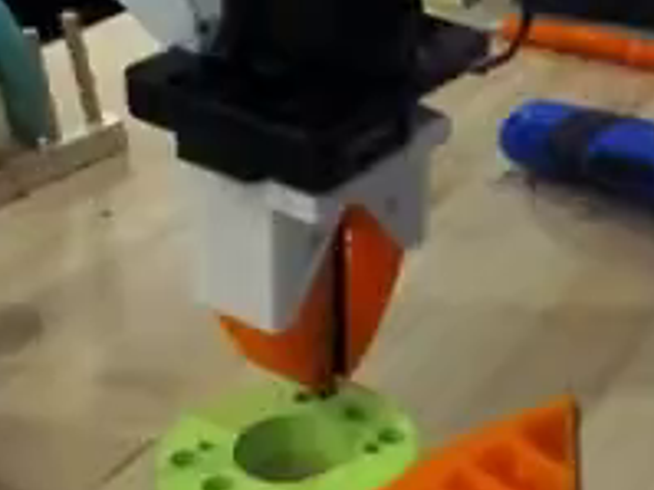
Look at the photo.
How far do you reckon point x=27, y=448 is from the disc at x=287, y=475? 0.096 meters.
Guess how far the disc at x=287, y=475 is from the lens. 0.435 meters.
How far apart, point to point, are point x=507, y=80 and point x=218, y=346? 0.314 meters.
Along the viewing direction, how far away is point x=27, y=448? 0.460 meters.
